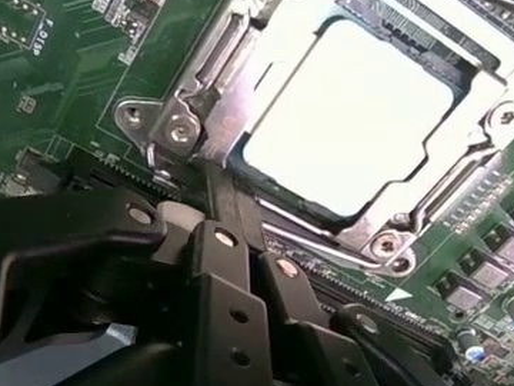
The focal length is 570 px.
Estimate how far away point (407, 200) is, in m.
0.159
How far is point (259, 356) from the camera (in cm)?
8.4
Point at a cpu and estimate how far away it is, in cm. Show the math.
Position in the image: (353, 112)
Opposite edges: (302, 194), (401, 53)
Apparent size = √((401 − 302)² + (194 − 53)²) = 172 px
Actual size ≈ 4.3 cm
Depth = focal length × actual size / apparent size = 570 × 4.3 / 172 = 14.2 cm
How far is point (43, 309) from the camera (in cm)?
10.3
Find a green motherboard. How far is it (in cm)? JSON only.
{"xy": [54, 17], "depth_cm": 13.9}
